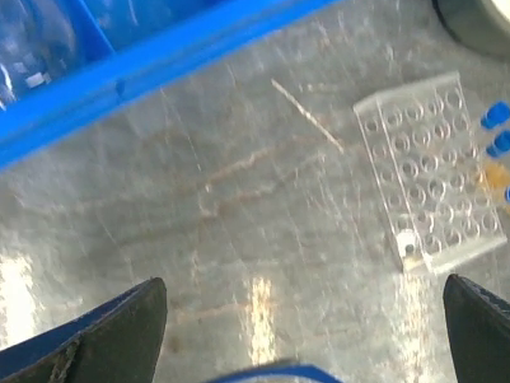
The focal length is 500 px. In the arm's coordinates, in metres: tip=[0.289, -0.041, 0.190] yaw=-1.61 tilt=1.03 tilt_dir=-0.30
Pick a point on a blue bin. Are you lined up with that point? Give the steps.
Blue bin: at (214, 13)
Spot straight below the gripper: (195, 280)
Gap right in the image: about -0.010 m (as if seen from straight overhead; perspective puts the point's pixel right of the landing spot)
Gap up in the image: about 0.128 m
Image right, in the arm's axes = (cos(yaw), sin(yaw)) = (cos(-1.61), sin(-1.61)) = (-0.039, -0.999)
Image up, in the arm's axes = (-sin(yaw), cos(yaw)) = (0.999, -0.039)
Move = gap right * image right + gap up * image up = -0.010 * (-0.039, -0.999) + 0.128 * (0.999, -0.039) = (0.128, 0.005) m
Target = tip + move = (0.289, -0.041) + (0.128, 0.005) = (0.417, -0.036) m
Distance to move = sqrt(0.128^2 + 0.005^2) = 0.128 m
Lined up (within 0.02 m)? 0.128 >= 0.02, so no
